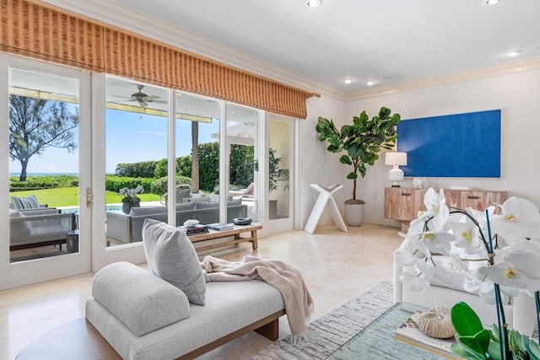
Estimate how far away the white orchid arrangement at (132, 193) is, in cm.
380.9
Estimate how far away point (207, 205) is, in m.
4.684
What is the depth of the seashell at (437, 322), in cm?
141.5
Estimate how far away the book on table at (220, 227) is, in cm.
436.3
